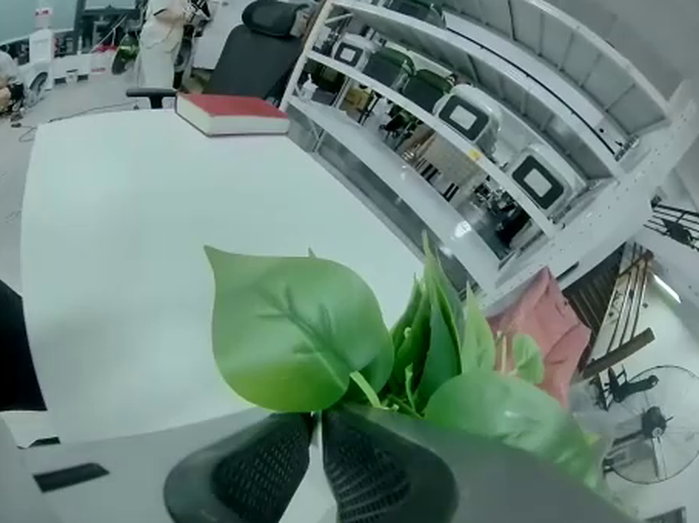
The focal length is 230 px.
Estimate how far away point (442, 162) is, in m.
2.411
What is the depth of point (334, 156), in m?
2.211
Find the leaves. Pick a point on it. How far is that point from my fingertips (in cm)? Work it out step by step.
Where the fingertips would meet: pixel (302, 394), depth ≈ 10.7 cm
Leaves: pixel (297, 328), depth ≈ 9.0 cm
Ahead = object depth − fingertip depth = 9.0 − 10.7 = -1.7 cm
Right of the fingertips ≈ 0.0 cm
Down from the fingertips ≈ -3.6 cm
Total distance = √(ahead² + right² + down²) = √((-1.7)² + 0.0² + (-3.6)²) = 4.0 cm
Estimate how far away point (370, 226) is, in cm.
48.2
